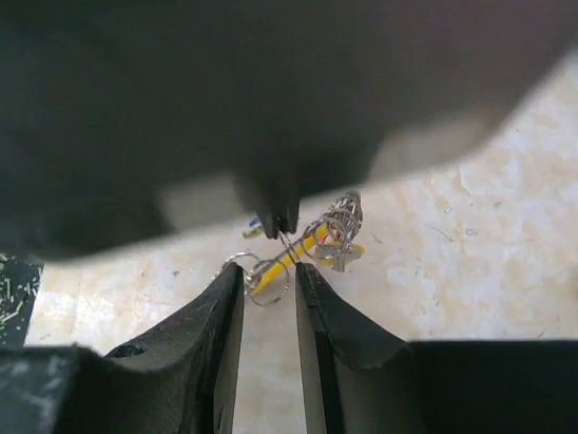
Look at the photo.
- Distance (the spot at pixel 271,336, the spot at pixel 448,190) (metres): 0.187
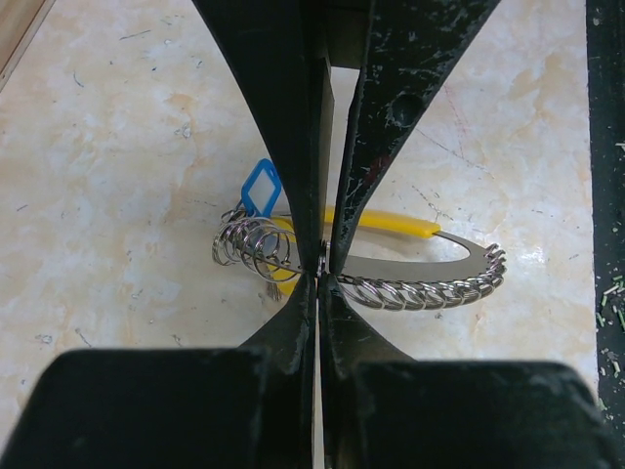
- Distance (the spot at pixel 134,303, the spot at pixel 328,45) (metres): 0.193
